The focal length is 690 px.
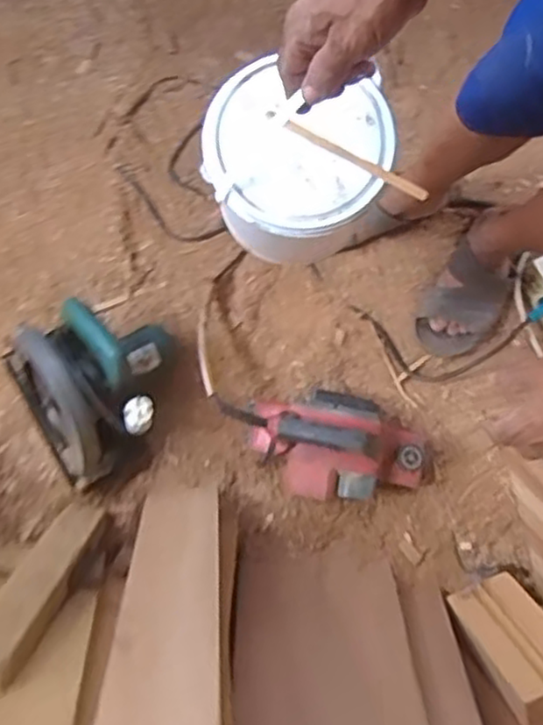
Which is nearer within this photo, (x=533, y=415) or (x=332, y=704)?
(x=533, y=415)

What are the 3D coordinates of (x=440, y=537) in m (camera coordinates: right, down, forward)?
(0.251, 0.248, 1.153)

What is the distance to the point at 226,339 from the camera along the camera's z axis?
1127mm

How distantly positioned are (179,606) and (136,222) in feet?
1.969

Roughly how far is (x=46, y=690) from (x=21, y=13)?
1088 mm

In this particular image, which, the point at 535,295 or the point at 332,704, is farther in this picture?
the point at 535,295

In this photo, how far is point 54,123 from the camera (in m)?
1.182

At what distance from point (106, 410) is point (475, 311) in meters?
0.600

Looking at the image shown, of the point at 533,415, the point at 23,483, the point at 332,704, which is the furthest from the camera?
the point at 23,483

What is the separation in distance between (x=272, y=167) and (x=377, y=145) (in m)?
0.101

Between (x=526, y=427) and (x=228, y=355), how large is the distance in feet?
1.907

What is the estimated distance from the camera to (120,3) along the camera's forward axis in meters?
1.168

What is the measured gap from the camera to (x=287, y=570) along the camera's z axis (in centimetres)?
107.5

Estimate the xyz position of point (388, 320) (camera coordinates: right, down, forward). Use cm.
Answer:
(19.0, -7.9, 116.4)

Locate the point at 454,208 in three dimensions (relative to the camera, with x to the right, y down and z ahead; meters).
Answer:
(0.314, -0.272, 1.180)

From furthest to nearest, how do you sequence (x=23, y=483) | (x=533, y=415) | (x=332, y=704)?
(x=23, y=483), (x=332, y=704), (x=533, y=415)

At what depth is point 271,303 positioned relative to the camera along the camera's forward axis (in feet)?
3.782

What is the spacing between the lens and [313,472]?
1.075m

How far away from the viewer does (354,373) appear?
1.155 meters

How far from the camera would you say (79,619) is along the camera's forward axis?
92.3cm

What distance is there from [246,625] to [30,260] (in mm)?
645

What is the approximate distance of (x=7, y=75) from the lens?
117.6 centimetres
